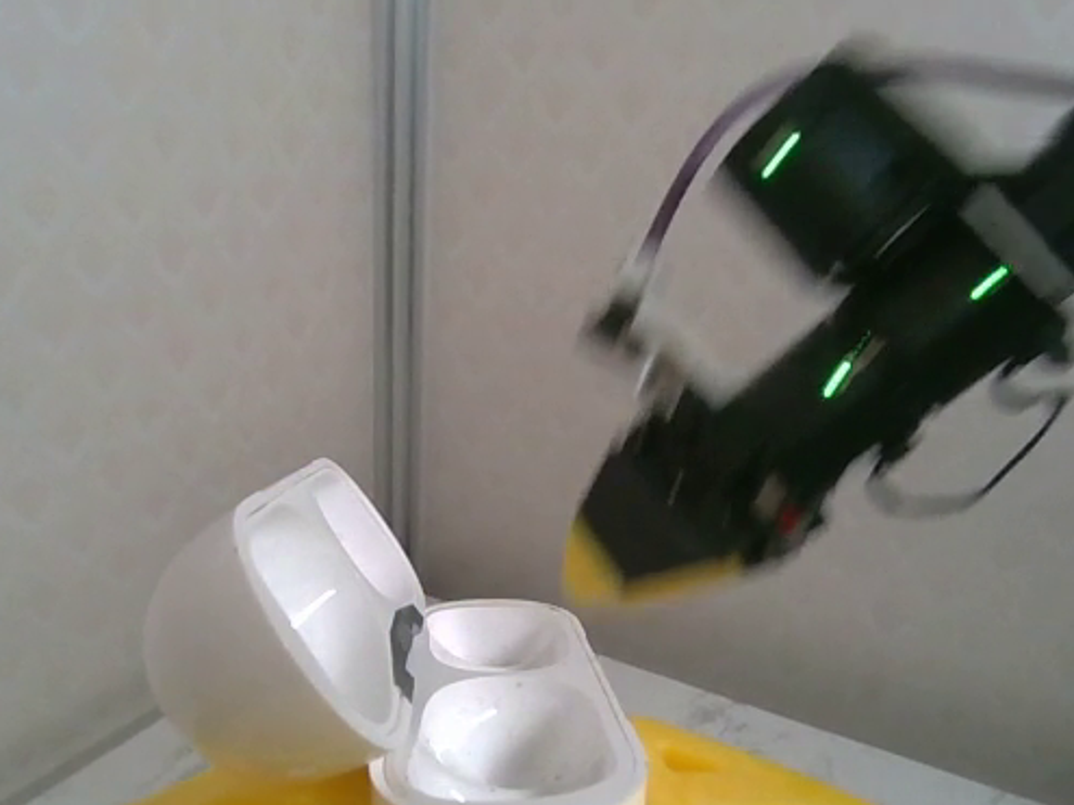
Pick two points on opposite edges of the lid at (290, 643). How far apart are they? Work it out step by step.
Actual span ≈ 2.1 cm
Endpoints: (218, 523), (362, 763)
Apparent span = sqrt((362 - 218)^2 + (763 - 523)^2) = 280 px
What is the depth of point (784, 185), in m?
0.31
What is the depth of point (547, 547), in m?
0.83
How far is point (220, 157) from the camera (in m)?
0.59
